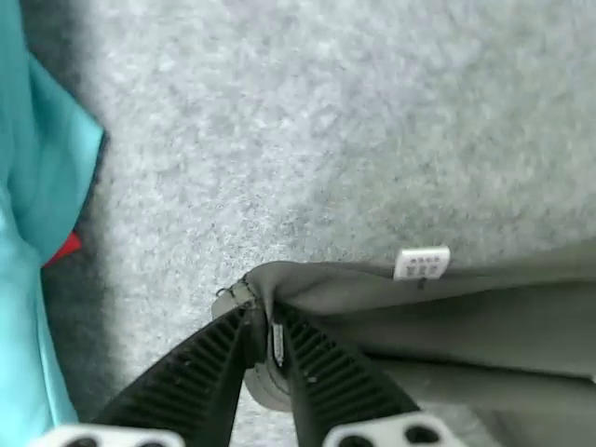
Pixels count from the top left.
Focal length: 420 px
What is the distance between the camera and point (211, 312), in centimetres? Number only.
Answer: 17.5
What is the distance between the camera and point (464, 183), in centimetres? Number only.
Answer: 16.1
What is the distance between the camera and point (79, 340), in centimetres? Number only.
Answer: 18.7
